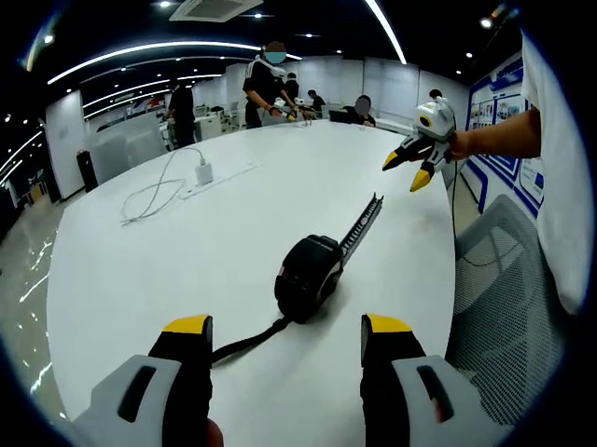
Operator: Is it the spot at pixel (232,364) or the spot at pixel (210,84) that's farther from the camera?
Robot: The spot at pixel (210,84).
Operator: How far is the spot at pixel (356,209) from me, looking through this camera? No need to be exact.
Robot: Approx. 402 millimetres.
Operator: What's the camera's distance to the spot at pixel (307,123)? No need to be exact.
Robot: Approx. 1504 millimetres.
Operator: Find the depth of the spot at pixel (363,293). No need to be exact.
Robot: Approx. 237 millimetres.
Operator: please estimate depth for the spot at pixel (394,270)
No need to be exact.
Robot: Approx. 267 millimetres.
